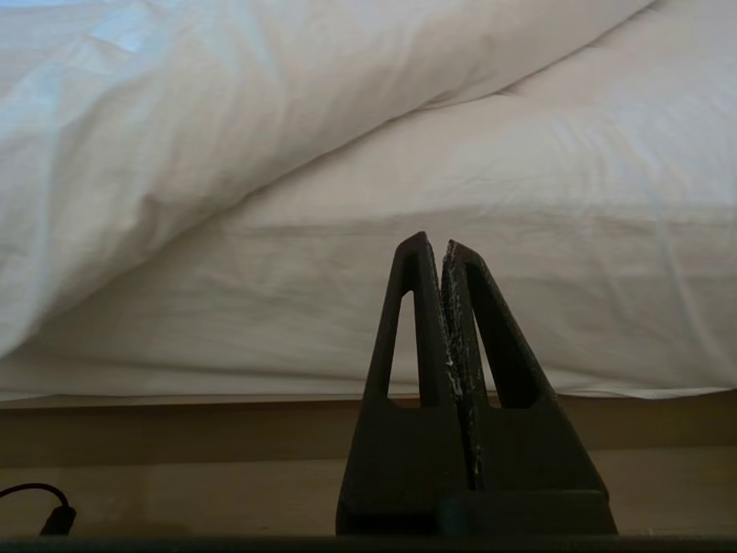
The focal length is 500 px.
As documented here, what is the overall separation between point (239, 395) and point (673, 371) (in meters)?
0.452

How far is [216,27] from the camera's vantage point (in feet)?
1.310

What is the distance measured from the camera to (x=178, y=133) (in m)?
0.364

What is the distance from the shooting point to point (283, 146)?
1.274ft

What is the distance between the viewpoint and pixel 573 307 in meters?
0.440

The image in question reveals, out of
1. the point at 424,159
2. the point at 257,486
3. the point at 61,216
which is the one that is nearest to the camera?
the point at 61,216

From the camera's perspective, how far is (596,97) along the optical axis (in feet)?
1.581

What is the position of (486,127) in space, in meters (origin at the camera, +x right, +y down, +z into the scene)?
(0.107, -0.134, 0.445)

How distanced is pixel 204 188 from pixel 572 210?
29.1 centimetres

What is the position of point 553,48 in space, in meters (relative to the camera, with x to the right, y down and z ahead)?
(0.196, -0.241, 0.514)

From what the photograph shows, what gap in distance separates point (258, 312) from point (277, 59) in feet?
0.713

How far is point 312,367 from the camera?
1.628 ft

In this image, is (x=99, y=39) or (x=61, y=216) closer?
(x=61, y=216)

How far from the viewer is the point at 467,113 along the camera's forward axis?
0.459 m

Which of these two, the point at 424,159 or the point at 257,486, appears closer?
the point at 424,159

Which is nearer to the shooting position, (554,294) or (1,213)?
(1,213)

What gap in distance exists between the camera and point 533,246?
1.366ft

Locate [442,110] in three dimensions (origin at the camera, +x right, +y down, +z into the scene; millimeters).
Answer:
(69, -153, 459)

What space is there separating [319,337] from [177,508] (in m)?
0.427

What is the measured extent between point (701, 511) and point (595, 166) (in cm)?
59.8

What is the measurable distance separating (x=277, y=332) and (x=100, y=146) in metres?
0.211

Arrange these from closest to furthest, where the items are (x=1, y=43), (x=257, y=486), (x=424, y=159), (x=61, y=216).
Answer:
(x=61, y=216)
(x=424, y=159)
(x=1, y=43)
(x=257, y=486)

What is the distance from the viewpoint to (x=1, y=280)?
1.172 feet
